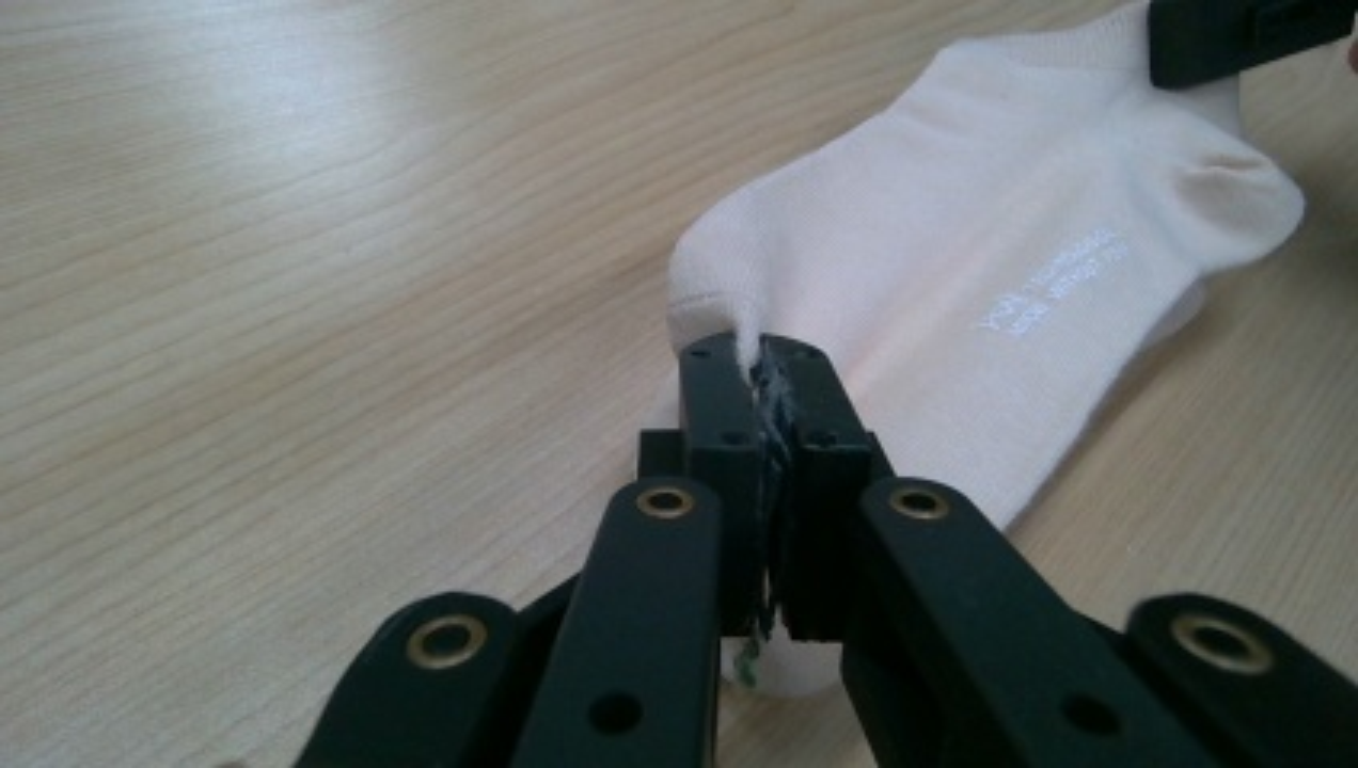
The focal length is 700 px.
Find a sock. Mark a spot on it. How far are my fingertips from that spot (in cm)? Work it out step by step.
Where the fingertips would meet: pixel (738, 430), depth ≈ 11.4 cm
Sock: pixel (981, 248), depth ≈ 14.9 cm
Forward = object depth - fingertip depth = 14.9 - 11.4 = 3.5 cm
Right of the fingertips ≈ 5.5 cm
Down from the fingertips ≈ -3.7 cm
Total distance = √(forward² + right² + down²) = √(3.5² + 5.5² + (-3.7)²) = 7.5 cm
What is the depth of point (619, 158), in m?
0.196
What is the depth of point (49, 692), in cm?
10.7
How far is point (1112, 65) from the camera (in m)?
0.180
